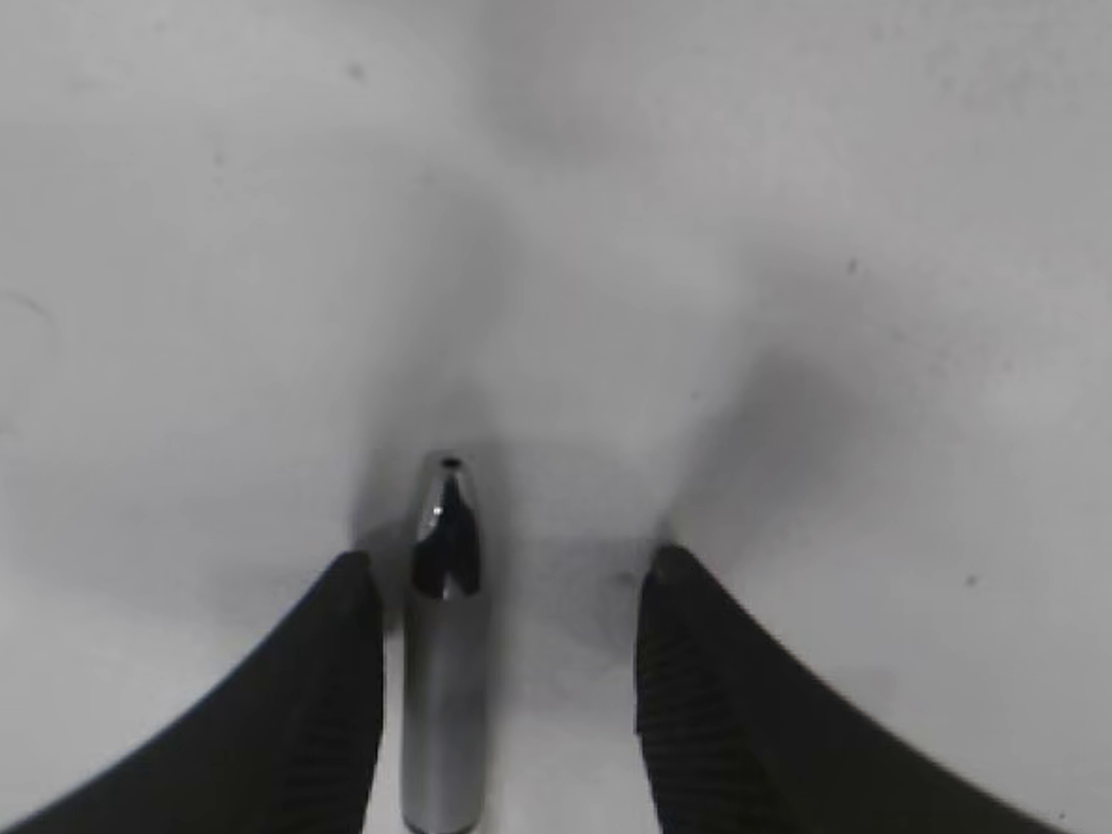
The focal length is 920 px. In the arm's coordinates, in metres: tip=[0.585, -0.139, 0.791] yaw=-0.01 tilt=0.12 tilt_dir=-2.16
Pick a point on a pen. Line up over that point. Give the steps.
Pen: pixel (446, 598)
Where the gripper would land: (505, 577)
Gap right in the image ≈ -0.007 m
Gap up in the image ≈ 0.003 m
Image right, in the arm's axes = (cos(yaw), sin(yaw)) = (cos(-0.01), sin(-0.01)) = (1.000, -0.010)
Image up, in the arm's axes = (-sin(yaw), cos(yaw)) = (0.010, 1.000)
Move = gap right · image right + gap up · image up = -0.007 · (1.000, -0.010) + 0.003 · (0.010, 1.000) = (-0.007, 0.003) m
Target = tip + move = (0.585, -0.139) + (-0.007, 0.003) = (0.578, -0.136) m
Distance to move = √((-0.007)² + 0.003²) = 0.008 m
Already lined up (within 0.02 m)? 0.008 < 0.02, so yes
